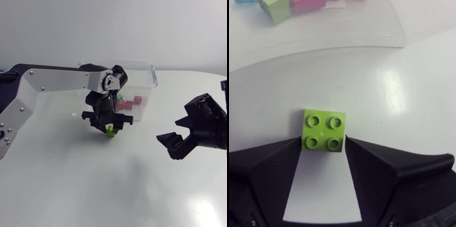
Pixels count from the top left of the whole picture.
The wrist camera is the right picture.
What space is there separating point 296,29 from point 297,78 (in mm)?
49

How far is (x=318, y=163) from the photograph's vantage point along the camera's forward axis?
0.410 feet

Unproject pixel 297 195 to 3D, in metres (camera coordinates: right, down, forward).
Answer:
(-0.041, 0.083, 0.122)

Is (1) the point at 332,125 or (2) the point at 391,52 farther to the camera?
(2) the point at 391,52

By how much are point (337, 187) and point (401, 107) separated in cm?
10.4

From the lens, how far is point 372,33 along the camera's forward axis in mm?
131

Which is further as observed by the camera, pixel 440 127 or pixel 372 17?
pixel 440 127

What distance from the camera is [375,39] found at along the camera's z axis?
0.132 metres

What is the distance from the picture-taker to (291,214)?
122 mm

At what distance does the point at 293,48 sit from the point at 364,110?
87 millimetres

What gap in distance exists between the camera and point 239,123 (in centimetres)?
10.7

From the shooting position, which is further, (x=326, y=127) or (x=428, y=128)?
(x=428, y=128)

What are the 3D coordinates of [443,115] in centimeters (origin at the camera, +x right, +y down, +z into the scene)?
(13.7, 0.6, 15.9)

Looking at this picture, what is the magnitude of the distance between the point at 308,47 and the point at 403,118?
0.119 metres

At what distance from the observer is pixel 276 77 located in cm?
11.3

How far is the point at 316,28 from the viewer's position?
0.118 metres

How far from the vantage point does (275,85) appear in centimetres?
11.3

